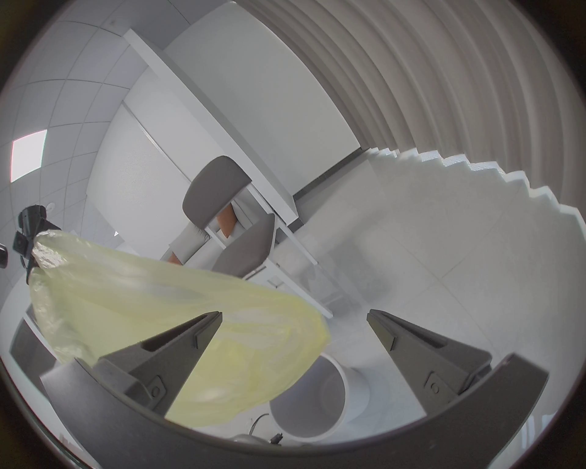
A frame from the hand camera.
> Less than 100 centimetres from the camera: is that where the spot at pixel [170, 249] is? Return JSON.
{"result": false}
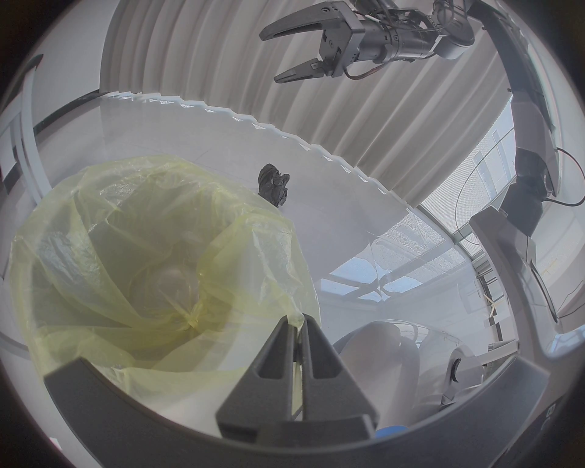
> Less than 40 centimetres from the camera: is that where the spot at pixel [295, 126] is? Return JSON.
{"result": false}
